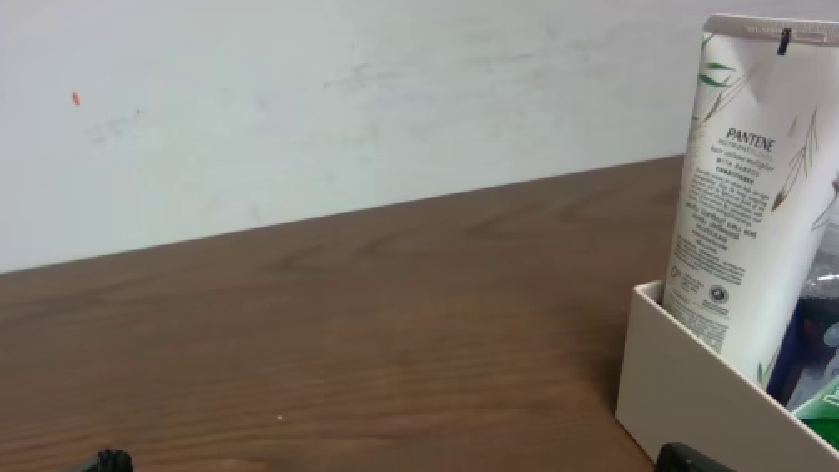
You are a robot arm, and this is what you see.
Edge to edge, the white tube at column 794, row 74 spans 5.6 centimetres.
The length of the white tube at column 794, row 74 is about 12.4 centimetres.
